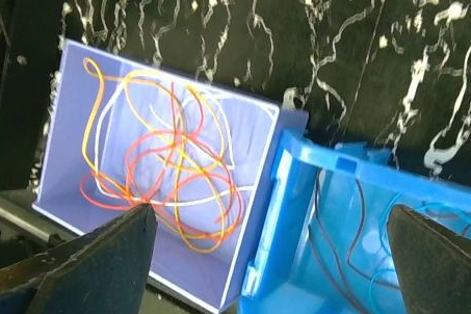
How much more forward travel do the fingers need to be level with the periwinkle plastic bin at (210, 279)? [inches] 2.7
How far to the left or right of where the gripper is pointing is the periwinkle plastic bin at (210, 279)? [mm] left: 55
